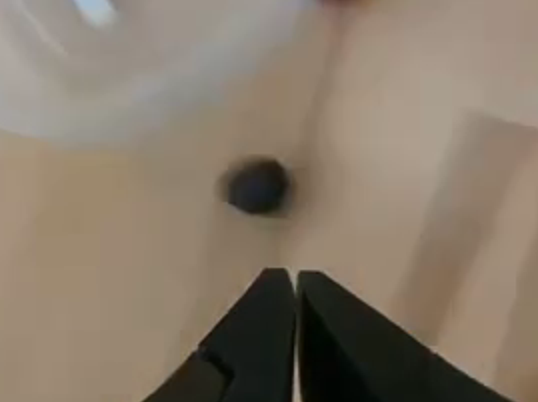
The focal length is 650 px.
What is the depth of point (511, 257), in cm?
27.0
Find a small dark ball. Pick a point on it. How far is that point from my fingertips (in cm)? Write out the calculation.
Where the fingertips would meet: at (294, 297), depth ≈ 11.0 cm
Small dark ball: at (257, 181), depth ≈ 26.4 cm
Ahead = object depth - fingertip depth = 26.4 - 11.0 = 15.4 cm
Right of the fingertips ≈ -0.1 cm
Down from the fingertips ≈ -2.0 cm
Total distance = sqrt(ahead^2 + right^2 + down^2) = sqrt(15.4^2 + (-0.1)^2 + (-2.0)^2) = 15.5 cm
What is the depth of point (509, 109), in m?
0.270
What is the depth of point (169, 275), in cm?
28.2
